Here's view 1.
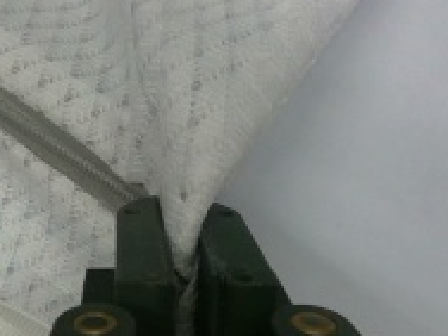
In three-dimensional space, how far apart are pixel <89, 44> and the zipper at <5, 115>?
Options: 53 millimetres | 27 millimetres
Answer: 27 millimetres
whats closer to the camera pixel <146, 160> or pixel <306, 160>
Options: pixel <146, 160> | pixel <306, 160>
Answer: pixel <146, 160>
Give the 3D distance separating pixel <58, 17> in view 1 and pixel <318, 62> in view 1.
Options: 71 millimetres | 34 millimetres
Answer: 71 millimetres
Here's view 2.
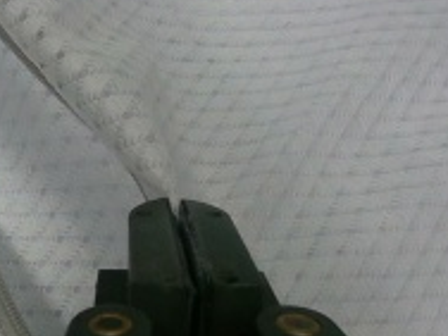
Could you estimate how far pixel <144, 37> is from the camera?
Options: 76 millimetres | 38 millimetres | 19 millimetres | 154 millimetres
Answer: 154 millimetres
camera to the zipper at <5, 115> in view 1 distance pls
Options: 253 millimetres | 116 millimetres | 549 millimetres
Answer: 116 millimetres
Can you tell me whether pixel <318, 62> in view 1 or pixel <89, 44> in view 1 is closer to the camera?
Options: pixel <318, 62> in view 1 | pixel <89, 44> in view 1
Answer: pixel <89, 44> in view 1
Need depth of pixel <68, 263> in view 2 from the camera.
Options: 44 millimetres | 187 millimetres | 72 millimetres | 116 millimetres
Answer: 116 millimetres
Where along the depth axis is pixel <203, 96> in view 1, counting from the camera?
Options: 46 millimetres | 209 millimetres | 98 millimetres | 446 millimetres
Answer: 98 millimetres
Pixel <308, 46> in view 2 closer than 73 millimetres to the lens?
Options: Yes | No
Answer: No
